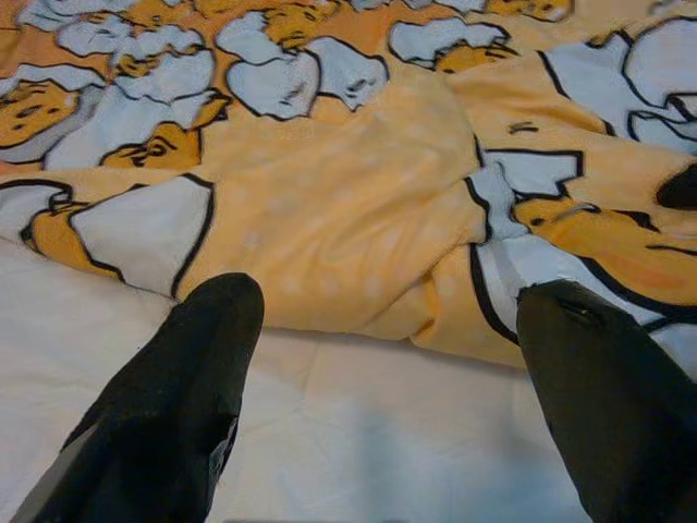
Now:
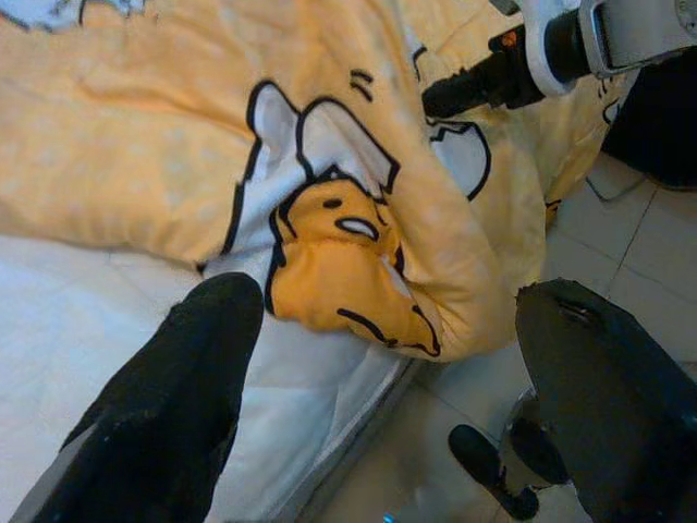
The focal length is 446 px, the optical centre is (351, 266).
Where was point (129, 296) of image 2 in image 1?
[319, 470]
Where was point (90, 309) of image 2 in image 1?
[274, 477]
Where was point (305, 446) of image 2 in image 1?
out of view
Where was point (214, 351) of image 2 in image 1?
on the gripper
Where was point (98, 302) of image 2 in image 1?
[283, 468]
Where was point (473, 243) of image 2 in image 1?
out of view
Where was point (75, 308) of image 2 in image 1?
[257, 470]
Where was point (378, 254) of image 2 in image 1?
hidden
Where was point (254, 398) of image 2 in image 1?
out of view
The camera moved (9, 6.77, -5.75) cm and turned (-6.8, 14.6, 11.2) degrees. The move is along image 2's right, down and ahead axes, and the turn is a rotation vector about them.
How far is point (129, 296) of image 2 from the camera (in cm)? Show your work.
Same point in image 1: (319, 470)
Lens distortion: small
Corrected for the turn = (319, 470) rotated by (6.8, -14.6, -11.2) degrees = (241, 429)
Disparity in y = 429 - 296 = 133 px
Pixels from centre = 429 - 266 = 163 px
Depth = (focal length * move down - pixels from centre * move ahead) / disparity = (446 * 6.77 - 163 * (-5.75)) / 133 = (3019.42 - (-937.25)) / 133 = 3956.67 / 133 = 29.7 cm
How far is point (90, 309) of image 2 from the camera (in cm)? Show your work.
Same point in image 1: (274, 477)
Lens distortion: small
Corrected for the turn = (274, 477) rotated by (6.8, -14.6, -11.2) degrees = (197, 449)
Disparity in y = 449 - 309 = 140 px
Pixels from centre = 449 - 266 = 183 px
Depth = (focal length * move down - pixels from centre * move ahead) / disparity = (446 * 6.77 - 183 * (-5.75)) / 140 = (3019.42 - (-1052.25)) / 140 = 4071.67 / 140 = 29.1 cm
